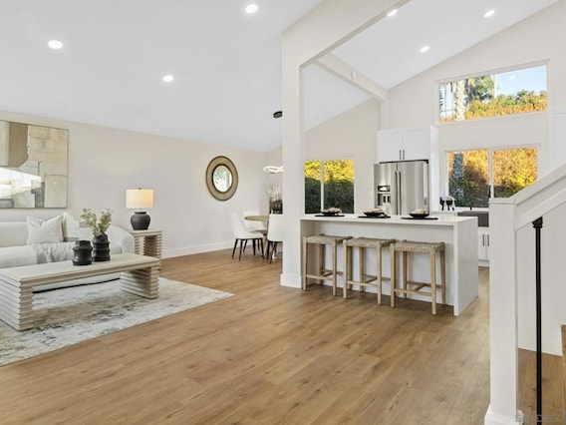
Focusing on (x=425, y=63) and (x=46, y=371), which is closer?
(x=46, y=371)

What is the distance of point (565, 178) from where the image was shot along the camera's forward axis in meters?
1.51

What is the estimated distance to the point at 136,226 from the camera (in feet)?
18.7

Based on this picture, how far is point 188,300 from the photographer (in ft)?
12.5

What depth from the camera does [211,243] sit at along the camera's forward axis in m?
7.68

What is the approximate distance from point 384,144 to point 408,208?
138 cm

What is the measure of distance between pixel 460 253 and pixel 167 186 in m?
5.25

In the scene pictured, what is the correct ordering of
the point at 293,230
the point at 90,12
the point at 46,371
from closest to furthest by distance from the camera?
1. the point at 46,371
2. the point at 90,12
3. the point at 293,230

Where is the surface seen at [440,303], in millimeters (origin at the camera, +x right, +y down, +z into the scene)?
(1674, 968, 3806)

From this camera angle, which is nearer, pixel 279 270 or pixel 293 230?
pixel 293 230

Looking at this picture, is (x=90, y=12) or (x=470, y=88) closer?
(x=90, y=12)

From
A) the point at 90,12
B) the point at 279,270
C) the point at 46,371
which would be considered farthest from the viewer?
the point at 279,270

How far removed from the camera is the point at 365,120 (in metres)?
7.57

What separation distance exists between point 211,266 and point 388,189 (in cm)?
354

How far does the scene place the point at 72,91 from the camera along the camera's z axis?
475cm

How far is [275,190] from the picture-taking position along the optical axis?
9.07m

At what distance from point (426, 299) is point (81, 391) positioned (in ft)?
11.0

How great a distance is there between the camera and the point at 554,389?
2.02 m

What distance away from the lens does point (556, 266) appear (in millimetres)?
2274

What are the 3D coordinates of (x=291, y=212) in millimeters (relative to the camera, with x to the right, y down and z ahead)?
(108, -7, 4620)

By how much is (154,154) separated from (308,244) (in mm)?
3695

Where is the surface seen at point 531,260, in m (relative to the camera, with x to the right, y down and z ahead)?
(1.65, 0.32, 2.41)

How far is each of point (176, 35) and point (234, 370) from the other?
150 inches
